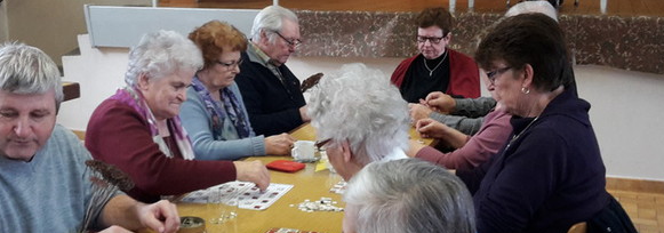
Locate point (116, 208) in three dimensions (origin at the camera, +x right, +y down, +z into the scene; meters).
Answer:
(-0.65, 0.28, 2.31)

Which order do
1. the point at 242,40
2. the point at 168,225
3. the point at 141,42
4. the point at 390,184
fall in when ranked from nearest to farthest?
the point at 390,184 < the point at 168,225 < the point at 141,42 < the point at 242,40

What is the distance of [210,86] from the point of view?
11.0 ft

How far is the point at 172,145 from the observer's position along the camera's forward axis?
2.92 m

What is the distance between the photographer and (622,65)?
5.34m

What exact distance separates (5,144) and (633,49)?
4.41 meters

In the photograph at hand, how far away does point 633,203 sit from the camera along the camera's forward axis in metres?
5.37

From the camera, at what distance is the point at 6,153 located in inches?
78.9

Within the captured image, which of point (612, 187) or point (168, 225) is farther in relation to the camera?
point (612, 187)

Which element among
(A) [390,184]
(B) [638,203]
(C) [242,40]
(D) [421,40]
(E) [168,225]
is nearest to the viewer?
(A) [390,184]

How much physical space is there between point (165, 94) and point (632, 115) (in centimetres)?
390

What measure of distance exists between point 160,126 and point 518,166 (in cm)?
131

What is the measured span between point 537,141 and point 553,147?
5cm

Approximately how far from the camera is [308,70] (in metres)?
6.01

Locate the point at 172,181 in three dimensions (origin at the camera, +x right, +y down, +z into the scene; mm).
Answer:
(-526, 212, 2545)

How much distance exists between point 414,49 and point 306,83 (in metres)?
1.79

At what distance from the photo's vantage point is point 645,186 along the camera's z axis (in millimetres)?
5645

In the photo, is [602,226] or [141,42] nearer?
[602,226]

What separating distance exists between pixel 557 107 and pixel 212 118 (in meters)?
1.56

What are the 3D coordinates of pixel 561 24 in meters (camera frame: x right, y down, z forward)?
(1.55, -0.62, 5.38)

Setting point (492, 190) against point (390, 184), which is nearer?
point (390, 184)

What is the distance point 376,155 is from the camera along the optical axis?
2273mm

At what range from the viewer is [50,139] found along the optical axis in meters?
2.21
